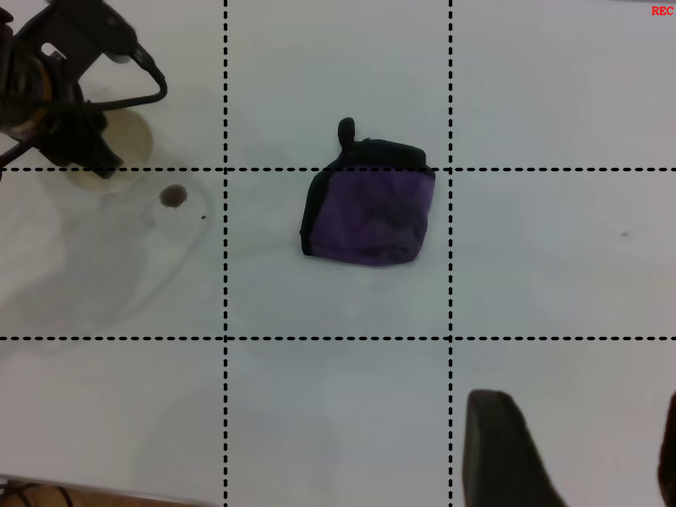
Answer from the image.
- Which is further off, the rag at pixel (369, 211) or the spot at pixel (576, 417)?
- The rag at pixel (369, 211).
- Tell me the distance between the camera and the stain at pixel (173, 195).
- 59.3 cm.
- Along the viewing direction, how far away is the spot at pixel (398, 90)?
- 64.4 cm.
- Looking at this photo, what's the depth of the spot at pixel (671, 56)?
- 64.2 cm.
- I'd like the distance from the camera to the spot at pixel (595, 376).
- 47.8 cm.
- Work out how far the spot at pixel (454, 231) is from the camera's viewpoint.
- 55.2 cm.
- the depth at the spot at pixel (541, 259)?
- 53.2 cm.
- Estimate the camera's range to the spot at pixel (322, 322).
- 51.5 cm.
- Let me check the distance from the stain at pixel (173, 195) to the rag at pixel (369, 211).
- 18.3 cm.
